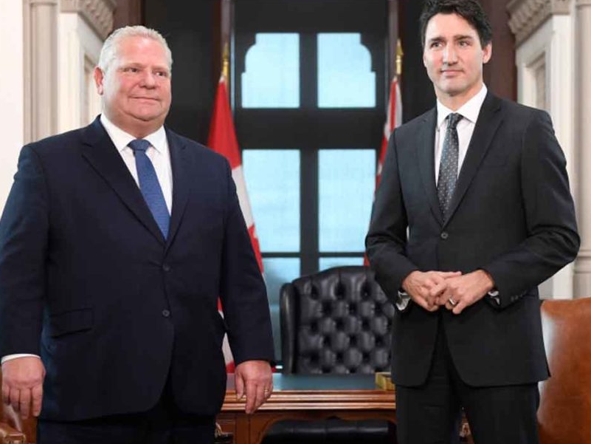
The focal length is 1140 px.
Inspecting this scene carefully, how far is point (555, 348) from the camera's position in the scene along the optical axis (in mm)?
3212

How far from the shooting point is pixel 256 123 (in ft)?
23.0

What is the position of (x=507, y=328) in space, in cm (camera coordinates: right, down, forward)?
(45, 23, 246)

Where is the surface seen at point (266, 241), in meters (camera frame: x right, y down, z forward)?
(-0.18, 0.12, 7.02)

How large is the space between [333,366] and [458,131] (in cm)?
275

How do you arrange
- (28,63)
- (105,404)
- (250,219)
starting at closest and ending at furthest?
(105,404) → (28,63) → (250,219)

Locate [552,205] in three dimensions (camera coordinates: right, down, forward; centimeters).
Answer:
(55, -4, 247)

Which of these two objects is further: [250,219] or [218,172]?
[250,219]

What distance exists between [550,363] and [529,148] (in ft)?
2.94

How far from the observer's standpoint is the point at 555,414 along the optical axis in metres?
3.18

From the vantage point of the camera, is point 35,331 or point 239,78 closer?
point 35,331

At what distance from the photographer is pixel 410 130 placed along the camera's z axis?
8.81 ft

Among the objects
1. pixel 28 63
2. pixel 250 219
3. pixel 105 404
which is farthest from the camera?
pixel 250 219

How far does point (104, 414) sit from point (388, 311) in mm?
3047

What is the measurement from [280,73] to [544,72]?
63.7 inches

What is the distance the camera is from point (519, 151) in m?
2.53

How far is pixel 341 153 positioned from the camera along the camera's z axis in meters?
7.02

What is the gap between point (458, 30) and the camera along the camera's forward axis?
8.27 ft

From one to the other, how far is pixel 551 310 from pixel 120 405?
145 centimetres

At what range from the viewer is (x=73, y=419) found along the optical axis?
2.32 metres

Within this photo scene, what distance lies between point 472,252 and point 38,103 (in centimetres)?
344

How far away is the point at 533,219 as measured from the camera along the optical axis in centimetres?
249

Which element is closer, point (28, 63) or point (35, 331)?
point (35, 331)
